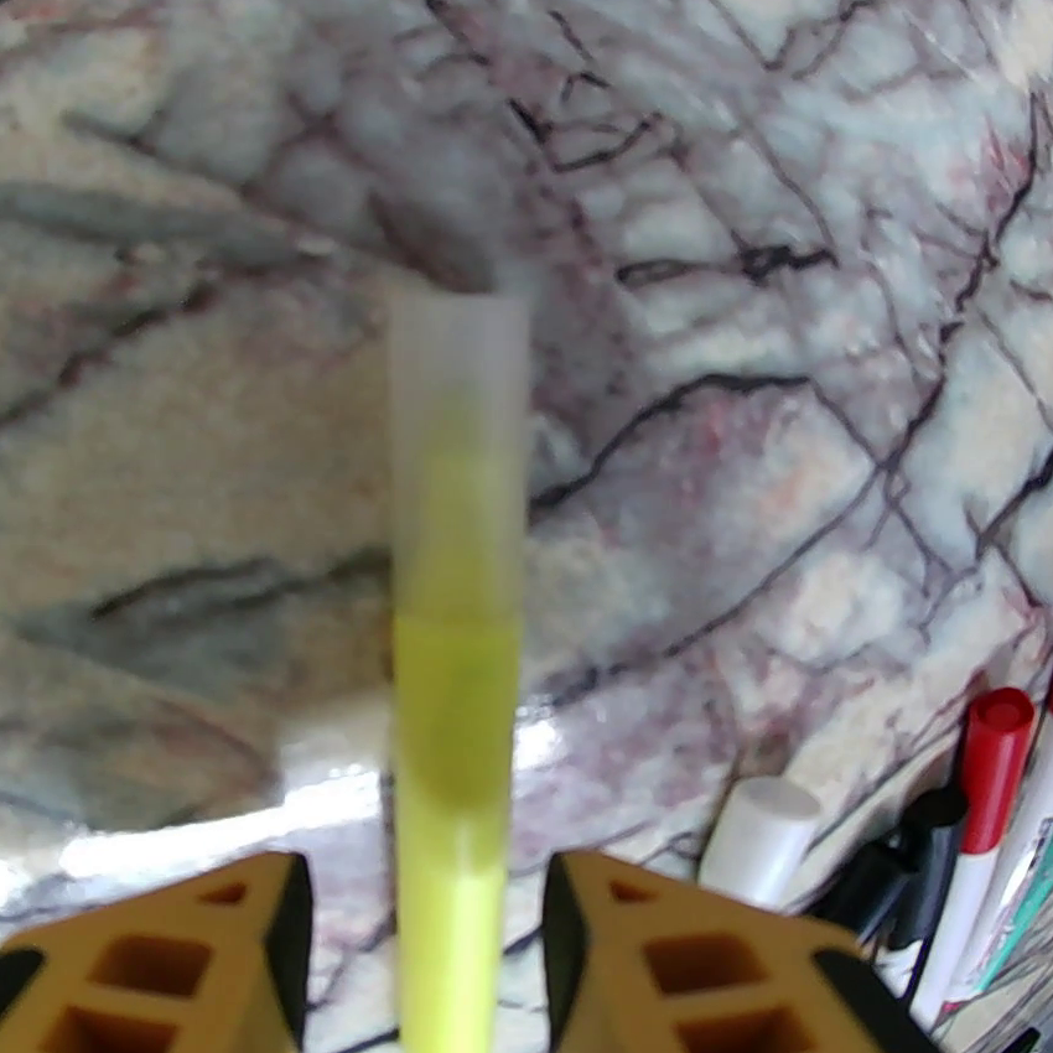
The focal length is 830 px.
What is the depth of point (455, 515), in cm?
9.1
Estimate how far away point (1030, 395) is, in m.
0.130
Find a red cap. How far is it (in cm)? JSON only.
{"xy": [1001, 717], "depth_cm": 13.7}
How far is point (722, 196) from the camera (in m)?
0.101
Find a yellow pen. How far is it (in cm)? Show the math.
Pixel: (461, 347)
Opposite edges: (395, 698), (517, 698)
Span in pixels = 517 - 395 = 122 px
True span ≈ 1.4 cm
Distance from the camera = focal length × true span / span in pixels = 830 × 1.4 / 122 = 9.5 cm
